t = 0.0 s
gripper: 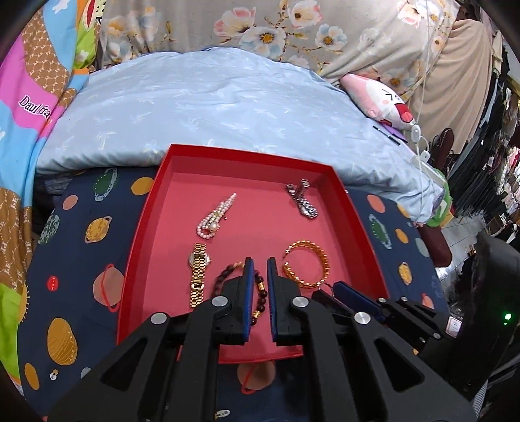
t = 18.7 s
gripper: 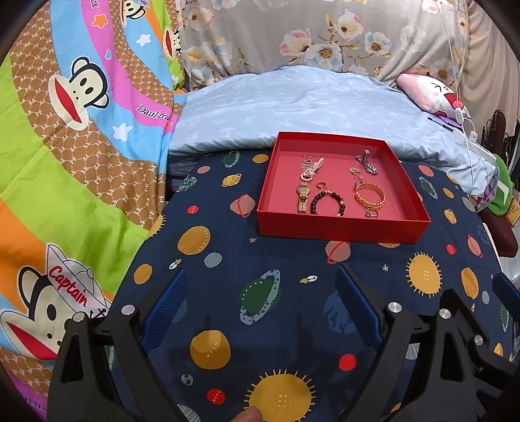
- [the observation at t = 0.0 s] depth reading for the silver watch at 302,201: 28.3 centimeters
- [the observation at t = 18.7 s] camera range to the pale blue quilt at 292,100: 59.9 centimeters
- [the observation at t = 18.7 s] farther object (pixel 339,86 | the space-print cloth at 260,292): pixel 339,86
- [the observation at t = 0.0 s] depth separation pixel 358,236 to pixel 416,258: 5.9 centimeters
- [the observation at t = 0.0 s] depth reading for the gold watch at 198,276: 17.9 centimeters
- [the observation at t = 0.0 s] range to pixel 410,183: 42.5 centimeters
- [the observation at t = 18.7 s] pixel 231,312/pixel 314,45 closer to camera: pixel 231,312
